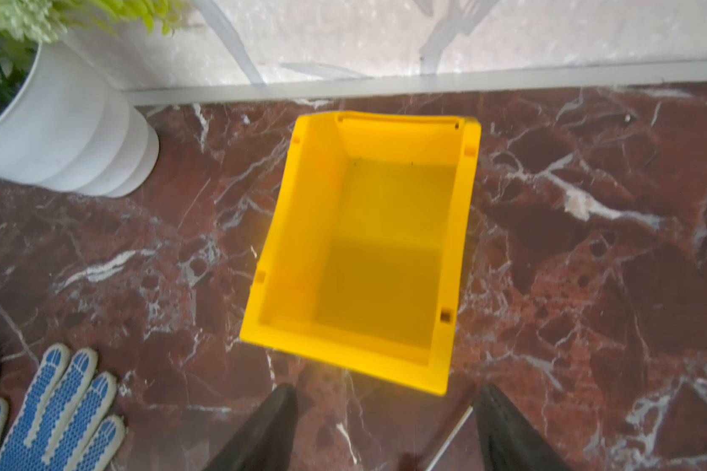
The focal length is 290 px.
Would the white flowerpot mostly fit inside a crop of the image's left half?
Yes.
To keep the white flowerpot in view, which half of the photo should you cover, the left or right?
Right.
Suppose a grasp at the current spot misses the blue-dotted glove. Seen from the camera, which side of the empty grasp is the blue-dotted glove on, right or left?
Left.
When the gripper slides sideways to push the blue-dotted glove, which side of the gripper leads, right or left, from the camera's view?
Left.
